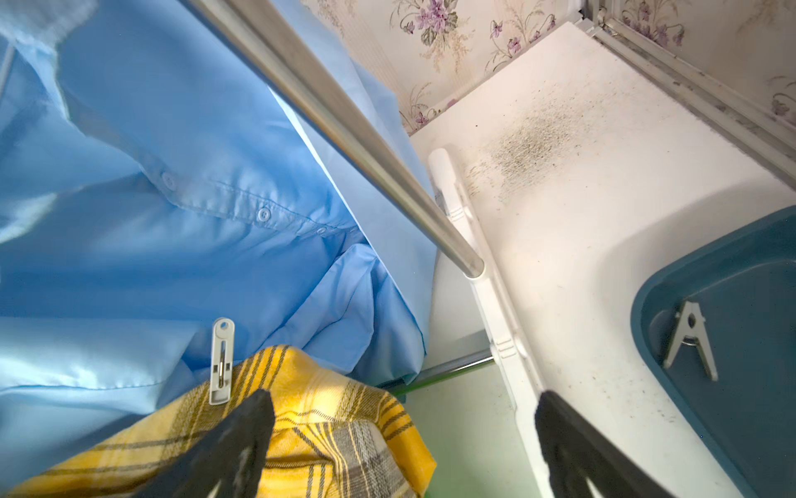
the loose grey clothespin at (688, 340) from gripper fingertips: 27.0 centimetres
